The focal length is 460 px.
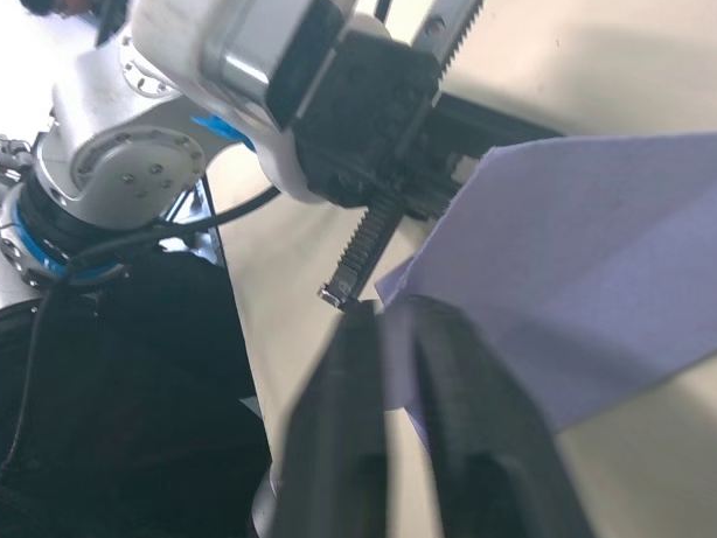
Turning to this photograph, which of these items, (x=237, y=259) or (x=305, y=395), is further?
(x=237, y=259)

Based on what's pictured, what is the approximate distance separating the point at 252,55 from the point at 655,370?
119mm

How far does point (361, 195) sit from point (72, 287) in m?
0.186

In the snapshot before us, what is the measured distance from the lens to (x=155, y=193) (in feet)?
0.709

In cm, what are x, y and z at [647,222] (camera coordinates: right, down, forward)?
(6.7, -1.1, 10.5)

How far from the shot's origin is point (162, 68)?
0.317ft

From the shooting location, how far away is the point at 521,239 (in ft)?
0.351

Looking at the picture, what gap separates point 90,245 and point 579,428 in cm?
22.9

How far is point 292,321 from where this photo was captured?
0.243 metres

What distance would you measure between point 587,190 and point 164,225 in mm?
219

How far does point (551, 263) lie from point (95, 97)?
184 mm

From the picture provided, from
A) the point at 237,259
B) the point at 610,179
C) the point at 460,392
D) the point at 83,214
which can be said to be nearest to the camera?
the point at 460,392

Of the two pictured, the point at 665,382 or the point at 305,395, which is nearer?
the point at 305,395

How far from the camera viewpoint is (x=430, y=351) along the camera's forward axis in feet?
0.241

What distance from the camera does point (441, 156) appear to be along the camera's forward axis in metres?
0.141

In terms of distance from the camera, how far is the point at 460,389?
0.067 meters

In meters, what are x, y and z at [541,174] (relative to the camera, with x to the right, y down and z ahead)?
(0.041, -0.021, 0.101)

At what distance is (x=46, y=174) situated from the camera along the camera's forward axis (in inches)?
7.77

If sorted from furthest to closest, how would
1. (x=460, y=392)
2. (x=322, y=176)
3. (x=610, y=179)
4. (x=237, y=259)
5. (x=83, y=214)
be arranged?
(x=237, y=259) → (x=83, y=214) → (x=322, y=176) → (x=610, y=179) → (x=460, y=392)

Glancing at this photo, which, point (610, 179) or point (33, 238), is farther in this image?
point (33, 238)

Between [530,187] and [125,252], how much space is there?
0.216 metres

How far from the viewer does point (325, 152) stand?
0.440 feet

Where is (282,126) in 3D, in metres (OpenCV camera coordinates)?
(-0.019, -0.036, 0.114)
